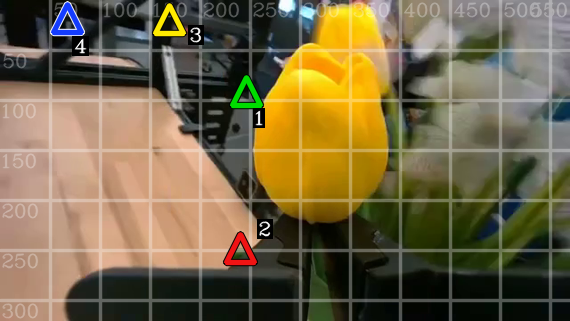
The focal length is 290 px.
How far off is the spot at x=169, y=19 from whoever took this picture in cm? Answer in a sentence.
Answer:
The depth is 63.4 cm.
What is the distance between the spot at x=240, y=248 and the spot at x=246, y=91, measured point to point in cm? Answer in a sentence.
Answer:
It's about 60.2 cm.
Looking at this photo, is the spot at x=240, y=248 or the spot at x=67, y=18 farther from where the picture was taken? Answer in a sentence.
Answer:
It would be the spot at x=67, y=18.
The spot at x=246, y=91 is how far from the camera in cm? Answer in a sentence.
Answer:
The depth is 89.3 cm.
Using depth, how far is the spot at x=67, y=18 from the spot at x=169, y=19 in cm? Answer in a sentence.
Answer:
It's about 54.3 cm.
